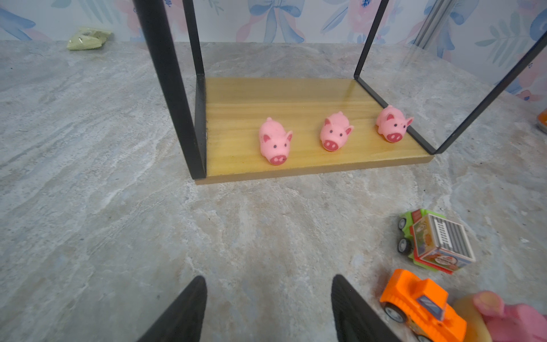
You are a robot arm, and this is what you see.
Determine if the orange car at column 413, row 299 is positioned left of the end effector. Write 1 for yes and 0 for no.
0
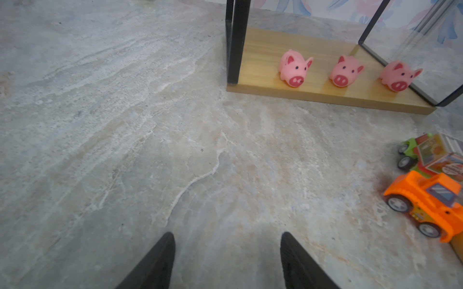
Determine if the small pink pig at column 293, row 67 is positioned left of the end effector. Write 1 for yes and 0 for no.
0
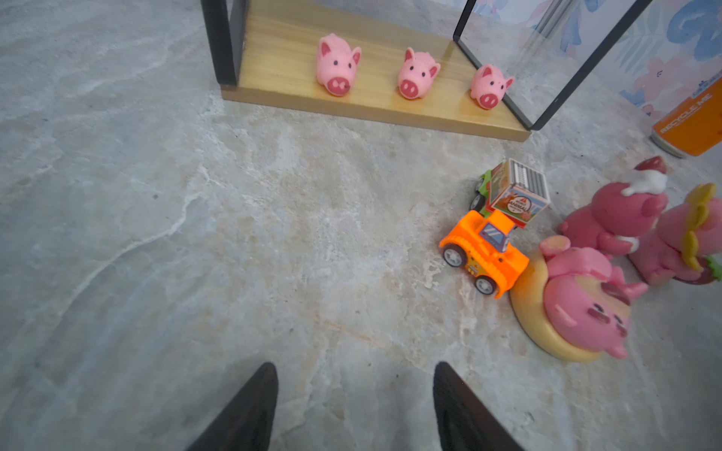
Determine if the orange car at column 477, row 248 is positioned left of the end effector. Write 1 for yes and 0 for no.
0
